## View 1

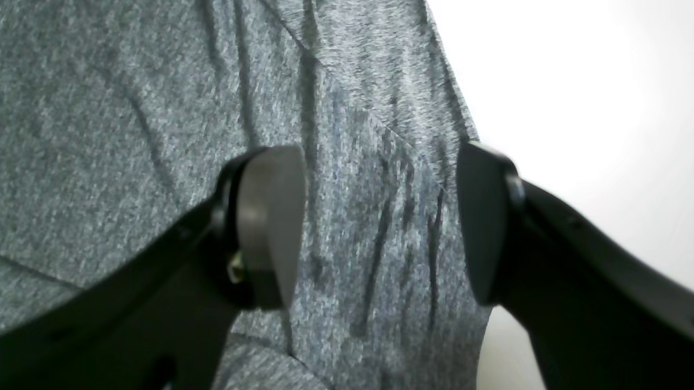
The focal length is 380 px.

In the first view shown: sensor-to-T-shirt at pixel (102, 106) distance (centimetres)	26
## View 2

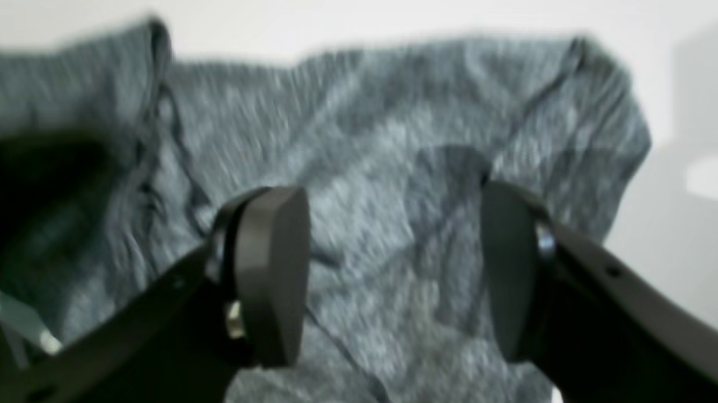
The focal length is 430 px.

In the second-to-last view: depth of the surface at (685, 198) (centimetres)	26
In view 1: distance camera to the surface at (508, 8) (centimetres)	27
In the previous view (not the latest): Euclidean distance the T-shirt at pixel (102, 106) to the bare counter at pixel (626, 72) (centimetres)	37
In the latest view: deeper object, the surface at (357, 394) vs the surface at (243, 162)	surface at (243, 162)
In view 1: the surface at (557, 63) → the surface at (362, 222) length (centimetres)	18
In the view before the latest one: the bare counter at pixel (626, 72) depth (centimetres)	27
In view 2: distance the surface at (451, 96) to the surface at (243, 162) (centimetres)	12
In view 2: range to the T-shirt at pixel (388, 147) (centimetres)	20
